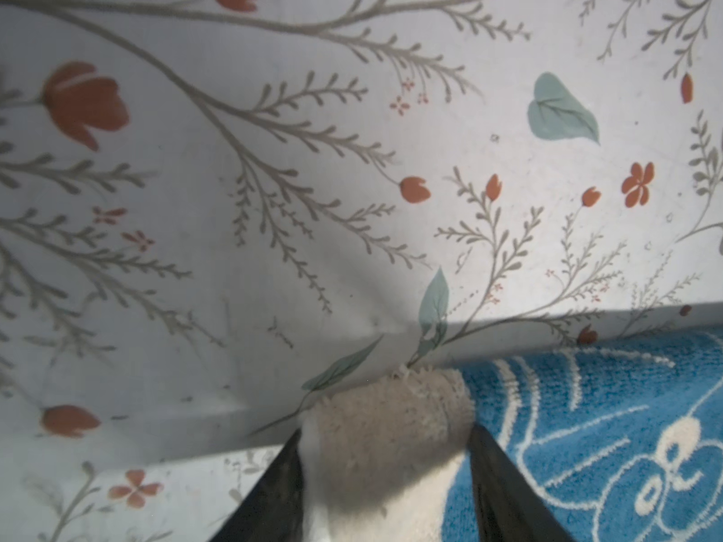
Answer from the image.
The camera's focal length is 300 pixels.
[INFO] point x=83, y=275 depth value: 8 cm.
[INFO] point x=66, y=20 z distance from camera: 7 cm.
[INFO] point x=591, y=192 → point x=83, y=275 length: 16 cm.
